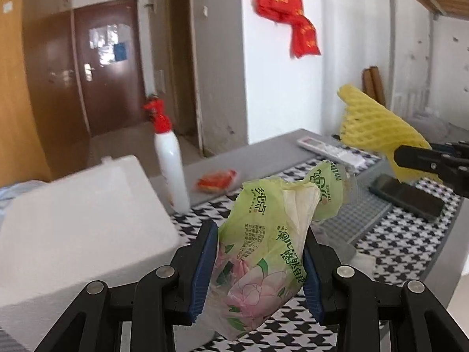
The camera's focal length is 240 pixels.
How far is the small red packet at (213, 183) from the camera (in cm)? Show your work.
Actual span: about 8.1 cm
Endpoints: (196, 188), (235, 177)
Span in pixels = sqrt((235 - 196)^2 + (188 - 177)^2) = 41 px
Depth = focal length * actual span / span in pixels = 240 * 8.1 / 41 = 47.4 cm
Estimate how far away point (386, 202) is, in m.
0.412
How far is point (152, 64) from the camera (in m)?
3.283
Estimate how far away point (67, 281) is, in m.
0.102
